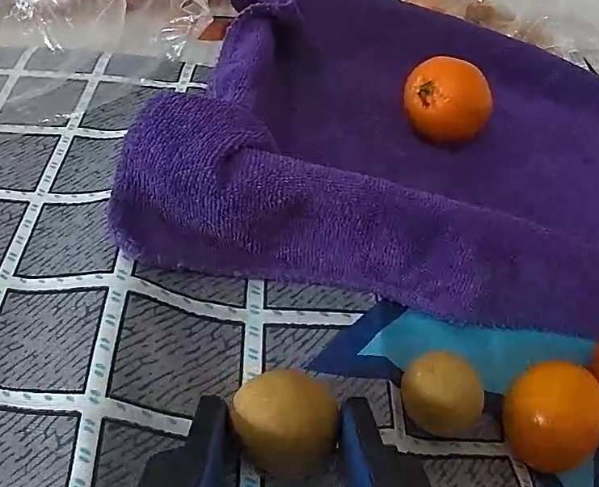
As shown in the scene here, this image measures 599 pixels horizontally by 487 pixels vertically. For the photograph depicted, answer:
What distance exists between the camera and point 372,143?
0.216m

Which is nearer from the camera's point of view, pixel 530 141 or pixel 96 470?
pixel 96 470

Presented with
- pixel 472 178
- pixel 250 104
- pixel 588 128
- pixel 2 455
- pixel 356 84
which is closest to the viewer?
pixel 2 455

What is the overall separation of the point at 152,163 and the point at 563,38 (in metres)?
0.338

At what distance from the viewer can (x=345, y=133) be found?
21.8 cm

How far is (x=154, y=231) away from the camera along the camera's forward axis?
0.144 m

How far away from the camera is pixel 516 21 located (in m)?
0.330

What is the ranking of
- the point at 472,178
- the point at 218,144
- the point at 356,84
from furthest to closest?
the point at 356,84, the point at 472,178, the point at 218,144

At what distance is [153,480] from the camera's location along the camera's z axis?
0.082 m

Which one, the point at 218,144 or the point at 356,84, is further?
the point at 356,84

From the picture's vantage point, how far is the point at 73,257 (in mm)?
146

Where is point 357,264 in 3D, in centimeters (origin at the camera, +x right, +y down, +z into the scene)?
(1.8, 0.7, 15.6)

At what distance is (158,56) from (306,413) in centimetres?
19.1

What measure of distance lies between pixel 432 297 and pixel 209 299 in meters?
0.071

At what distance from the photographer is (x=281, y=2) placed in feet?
0.737

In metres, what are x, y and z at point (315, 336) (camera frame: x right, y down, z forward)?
(0.005, 0.028, 0.147)

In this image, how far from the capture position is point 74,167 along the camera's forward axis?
177mm

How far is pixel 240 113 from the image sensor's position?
146 mm

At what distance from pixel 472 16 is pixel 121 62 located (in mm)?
271

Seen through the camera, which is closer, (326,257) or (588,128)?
(326,257)

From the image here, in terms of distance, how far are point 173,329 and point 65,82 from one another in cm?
14.3

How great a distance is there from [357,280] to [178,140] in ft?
0.231

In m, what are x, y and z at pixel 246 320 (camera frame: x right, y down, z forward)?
(-0.016, 0.023, 0.148)
